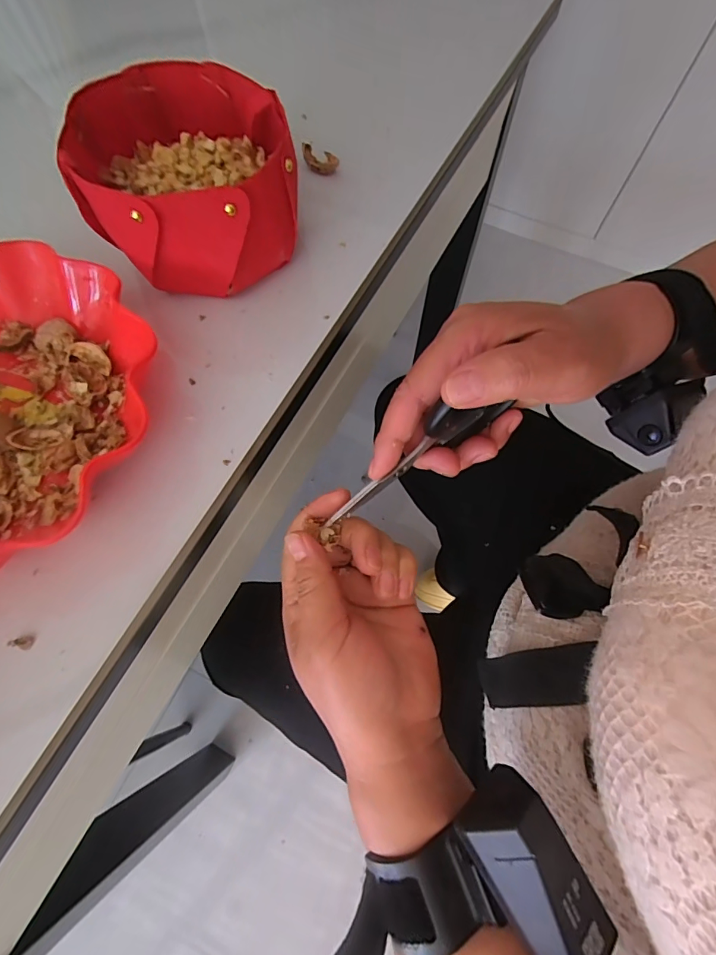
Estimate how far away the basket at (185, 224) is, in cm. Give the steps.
Edge pixels: (57, 167), (297, 167)
Actual size ≈ 13.4 cm
Size in the image = 297 - 57 = 240 px
Focal length ≈ 430 px
Depth = focal length · actual size / size in the image = 430 · 13.4 / 240 = 24.0 cm
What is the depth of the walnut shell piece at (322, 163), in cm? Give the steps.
Edge pixels: (301, 150), (339, 166)
Actual size ≈ 2.8 cm
Size in the image = √((339 - 301)² + (166 - 150)²) = 41 px
Depth = focal length · actual size / size in the image = 430 · 2.8 / 41 = 29.4 cm
